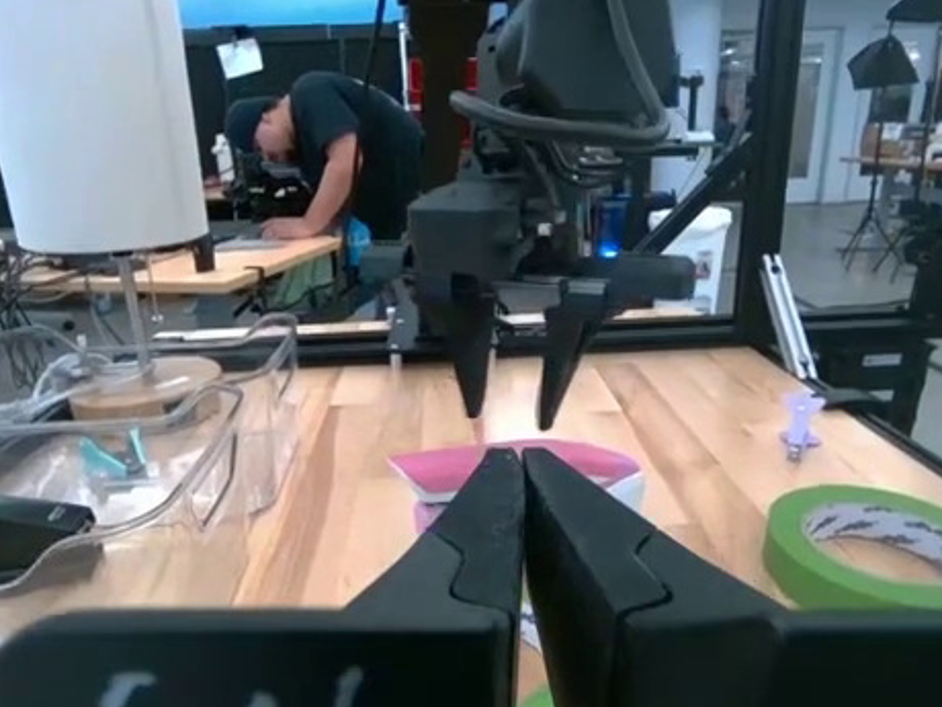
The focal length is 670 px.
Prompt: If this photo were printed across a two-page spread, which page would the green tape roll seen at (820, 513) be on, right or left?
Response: right

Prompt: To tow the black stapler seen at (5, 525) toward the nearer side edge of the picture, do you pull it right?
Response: no

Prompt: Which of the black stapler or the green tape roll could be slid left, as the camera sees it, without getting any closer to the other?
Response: the black stapler

